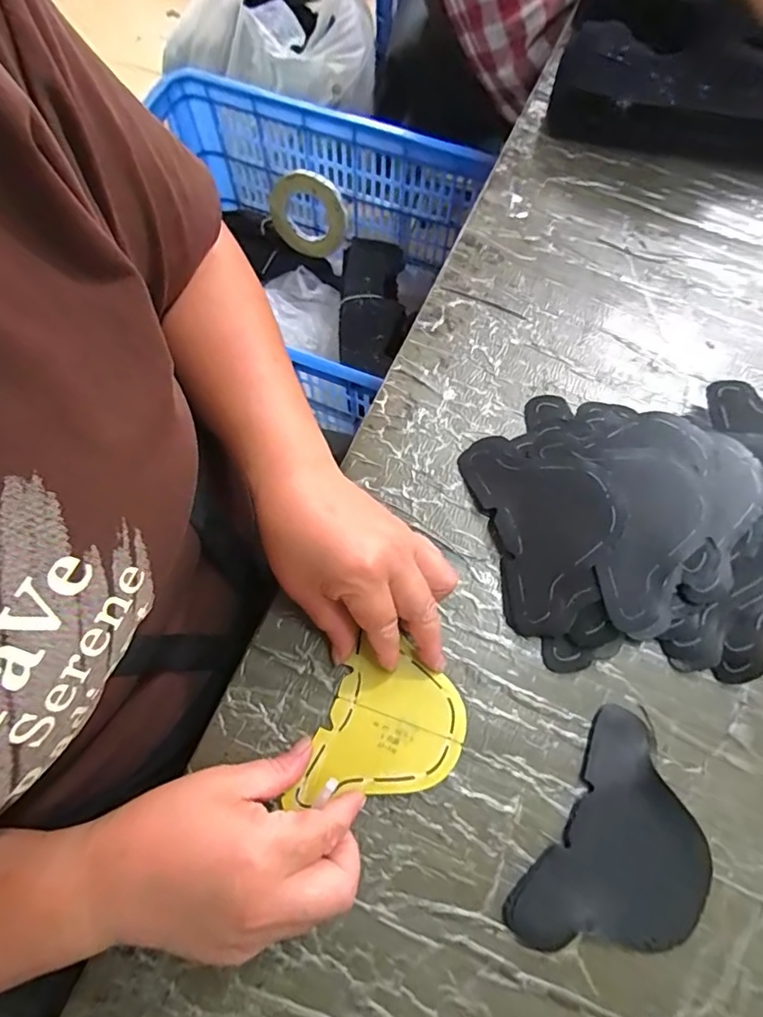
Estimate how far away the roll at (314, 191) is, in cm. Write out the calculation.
Opposite edges: (308, 171), (308, 257)
True size ≈ 14.9 cm
Size in pixels = 257 − 171 = 86 px
Focal length ≈ 520 px
Distance = focal length × true size / size in pixels = 520 × 14.9 / 86 = 90.1 cm
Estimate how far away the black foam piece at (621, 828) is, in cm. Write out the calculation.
Opposite edges: (639, 717), (529, 948)
True size ≈ 14.7 cm
Size in pixels = √((639 − 529)² + (948 − 717)²) = 256 px
Distance = focal length × true size / size in pixels = 520 × 14.7 / 256 = 29.9 cm
